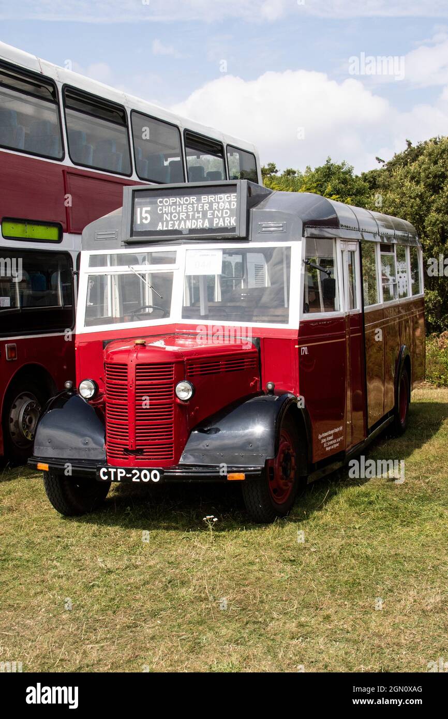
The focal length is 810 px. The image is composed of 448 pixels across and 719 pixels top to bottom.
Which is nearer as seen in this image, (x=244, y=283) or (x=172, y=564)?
(x=172, y=564)

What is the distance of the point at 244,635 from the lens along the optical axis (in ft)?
14.8

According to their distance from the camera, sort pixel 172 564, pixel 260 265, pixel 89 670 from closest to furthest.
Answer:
pixel 89 670 → pixel 172 564 → pixel 260 265

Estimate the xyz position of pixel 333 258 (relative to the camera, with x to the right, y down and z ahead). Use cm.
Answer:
(104, -96, 769)

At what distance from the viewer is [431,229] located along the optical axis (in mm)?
25922

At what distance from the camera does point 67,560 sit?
5.89 meters

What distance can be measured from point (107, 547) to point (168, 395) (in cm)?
124

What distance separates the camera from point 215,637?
14.8 feet

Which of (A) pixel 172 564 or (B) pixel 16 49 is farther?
(B) pixel 16 49

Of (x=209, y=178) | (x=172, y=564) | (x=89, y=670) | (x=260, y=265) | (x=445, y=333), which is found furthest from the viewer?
(x=445, y=333)

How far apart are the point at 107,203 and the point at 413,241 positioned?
180 inches

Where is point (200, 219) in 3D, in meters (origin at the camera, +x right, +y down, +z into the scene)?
(-0.21, -1.24, 7.19)

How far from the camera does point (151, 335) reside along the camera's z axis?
723cm

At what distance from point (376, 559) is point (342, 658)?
1.57 meters

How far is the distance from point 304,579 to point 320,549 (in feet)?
1.90

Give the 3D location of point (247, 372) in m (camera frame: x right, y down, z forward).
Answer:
(0.20, 0.11, 6.95)

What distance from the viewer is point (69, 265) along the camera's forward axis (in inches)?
415

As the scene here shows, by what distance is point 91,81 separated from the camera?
1077cm

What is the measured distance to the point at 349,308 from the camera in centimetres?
820

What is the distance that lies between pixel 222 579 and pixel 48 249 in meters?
5.90

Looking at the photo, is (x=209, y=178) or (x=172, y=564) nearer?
(x=172, y=564)

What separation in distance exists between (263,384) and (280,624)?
9.03 ft
